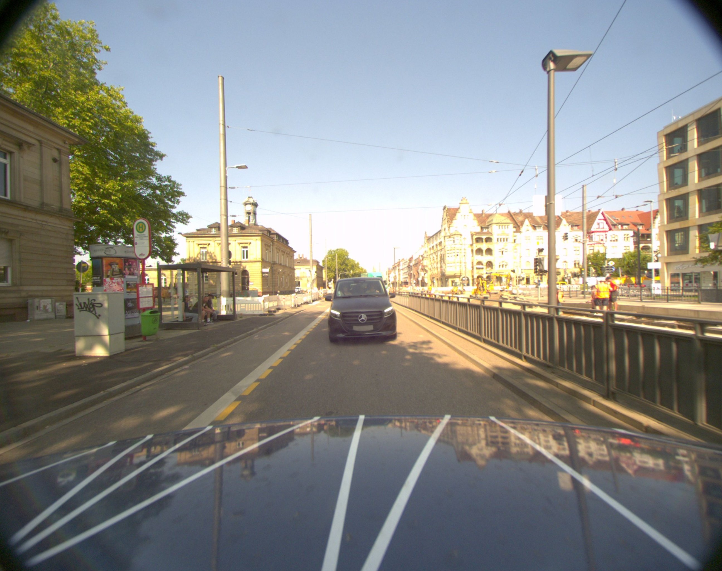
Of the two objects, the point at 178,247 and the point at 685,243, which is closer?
the point at 178,247

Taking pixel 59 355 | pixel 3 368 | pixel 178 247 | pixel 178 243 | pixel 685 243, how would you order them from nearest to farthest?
pixel 3 368 → pixel 59 355 → pixel 178 247 → pixel 178 243 → pixel 685 243

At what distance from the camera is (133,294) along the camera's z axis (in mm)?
7021

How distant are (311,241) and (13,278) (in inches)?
1246

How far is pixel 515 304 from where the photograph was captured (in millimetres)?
24299

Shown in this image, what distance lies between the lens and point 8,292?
36.4 ft

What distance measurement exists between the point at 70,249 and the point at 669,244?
5406 centimetres

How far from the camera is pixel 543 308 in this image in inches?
767

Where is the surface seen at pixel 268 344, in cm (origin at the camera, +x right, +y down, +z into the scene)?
(-297, 176, 800)

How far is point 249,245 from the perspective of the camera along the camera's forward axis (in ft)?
134

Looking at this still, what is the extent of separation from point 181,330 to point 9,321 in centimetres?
915

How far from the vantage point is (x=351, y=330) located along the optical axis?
6.55 m

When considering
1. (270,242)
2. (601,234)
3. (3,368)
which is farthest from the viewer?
(601,234)

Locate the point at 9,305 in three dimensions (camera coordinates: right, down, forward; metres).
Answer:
(-15.50, 0.76, 11.13)

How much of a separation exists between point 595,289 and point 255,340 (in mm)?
15424

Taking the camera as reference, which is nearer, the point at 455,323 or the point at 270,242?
the point at 455,323

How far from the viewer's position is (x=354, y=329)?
21.2 feet

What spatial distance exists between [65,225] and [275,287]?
32.9 meters

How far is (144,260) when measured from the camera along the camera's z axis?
7.24 metres

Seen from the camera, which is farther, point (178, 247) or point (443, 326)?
point (178, 247)

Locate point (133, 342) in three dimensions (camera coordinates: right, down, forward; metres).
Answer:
(-6.94, 1.63, 7.68)

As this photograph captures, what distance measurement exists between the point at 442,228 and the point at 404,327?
7332 centimetres

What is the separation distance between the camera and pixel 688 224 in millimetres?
27450
